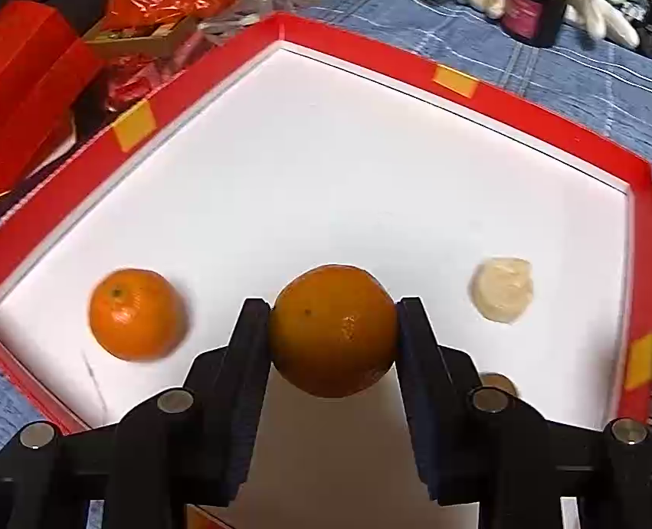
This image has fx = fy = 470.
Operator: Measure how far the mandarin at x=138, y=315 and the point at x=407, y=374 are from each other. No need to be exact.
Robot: 4 inches
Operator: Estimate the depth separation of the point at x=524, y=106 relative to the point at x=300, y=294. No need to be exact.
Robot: 5 inches
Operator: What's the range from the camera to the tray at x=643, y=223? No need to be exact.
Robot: 8 inches
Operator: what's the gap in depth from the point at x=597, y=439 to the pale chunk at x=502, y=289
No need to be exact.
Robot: 4 inches
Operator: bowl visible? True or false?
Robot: false
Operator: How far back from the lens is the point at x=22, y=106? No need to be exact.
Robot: 22 inches
